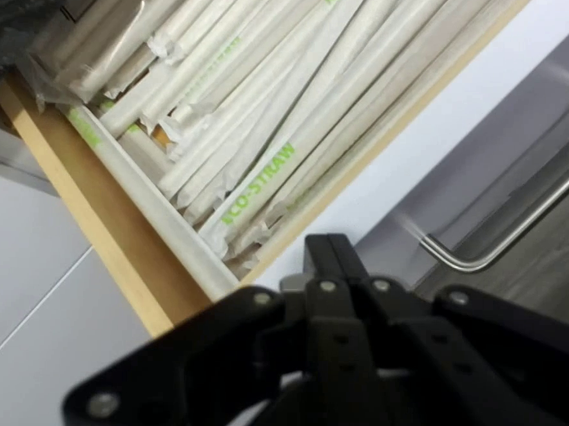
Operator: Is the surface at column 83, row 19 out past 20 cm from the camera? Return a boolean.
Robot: True
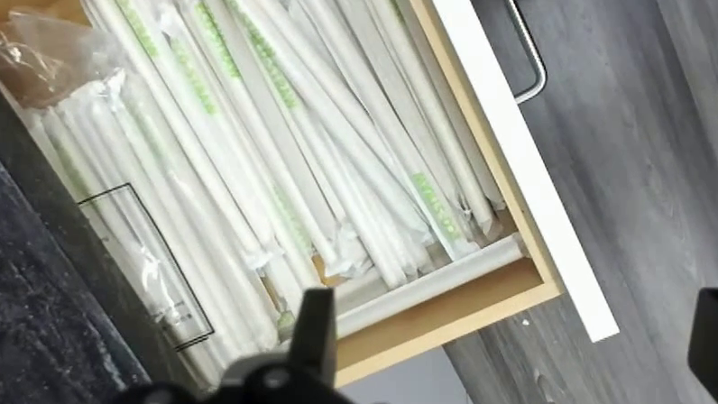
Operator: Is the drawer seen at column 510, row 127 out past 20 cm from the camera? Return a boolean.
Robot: True
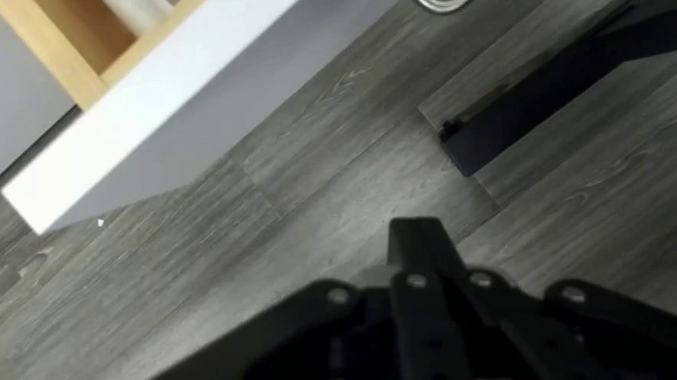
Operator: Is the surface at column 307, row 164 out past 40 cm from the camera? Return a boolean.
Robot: True
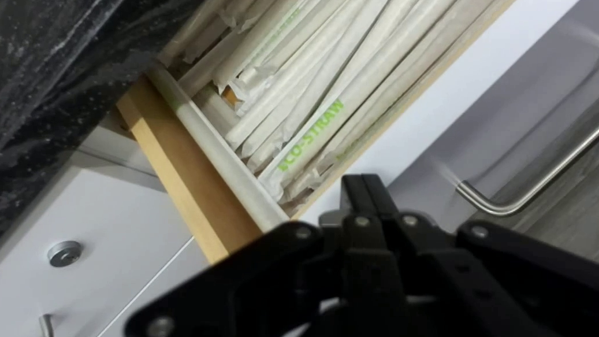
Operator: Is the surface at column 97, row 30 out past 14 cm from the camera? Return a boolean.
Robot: True
